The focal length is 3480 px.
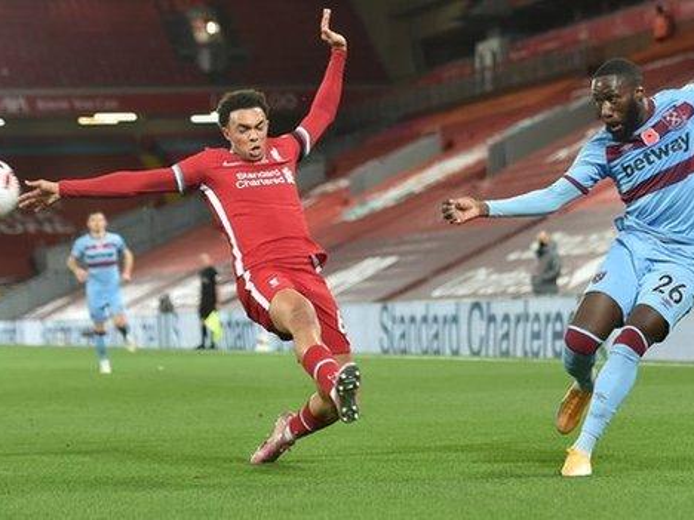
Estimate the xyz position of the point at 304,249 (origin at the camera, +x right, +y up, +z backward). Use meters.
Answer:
(-0.22, 0.05, -18.03)

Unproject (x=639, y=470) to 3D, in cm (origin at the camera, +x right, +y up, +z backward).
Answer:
(135, -97, -1606)

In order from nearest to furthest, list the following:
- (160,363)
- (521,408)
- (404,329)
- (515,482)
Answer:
(515,482), (521,408), (160,363), (404,329)

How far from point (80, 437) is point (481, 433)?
2.58 metres

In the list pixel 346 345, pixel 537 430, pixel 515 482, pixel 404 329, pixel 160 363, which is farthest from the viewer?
pixel 404 329

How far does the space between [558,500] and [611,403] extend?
7.69 ft

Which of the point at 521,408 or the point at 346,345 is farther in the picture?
the point at 521,408

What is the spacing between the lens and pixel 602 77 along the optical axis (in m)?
16.5

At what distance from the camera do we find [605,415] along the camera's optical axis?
1599 centimetres

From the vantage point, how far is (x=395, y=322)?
202 ft

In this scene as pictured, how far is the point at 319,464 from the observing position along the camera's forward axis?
17675 mm

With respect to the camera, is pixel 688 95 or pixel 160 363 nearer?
pixel 688 95

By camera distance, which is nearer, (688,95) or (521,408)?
(688,95)

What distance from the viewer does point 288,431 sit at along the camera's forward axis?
1774cm

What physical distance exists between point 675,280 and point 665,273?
7cm

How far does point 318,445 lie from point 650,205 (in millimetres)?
3772

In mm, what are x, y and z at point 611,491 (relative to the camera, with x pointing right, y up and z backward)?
(1089, -951, -14286)

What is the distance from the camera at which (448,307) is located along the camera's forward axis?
57.3 meters

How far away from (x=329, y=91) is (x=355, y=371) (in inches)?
170

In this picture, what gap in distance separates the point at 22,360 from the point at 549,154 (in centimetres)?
2702

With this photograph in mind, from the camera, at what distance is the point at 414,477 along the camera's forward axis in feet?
52.3

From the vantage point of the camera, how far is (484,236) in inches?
2917

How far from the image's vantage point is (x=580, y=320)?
16.8m
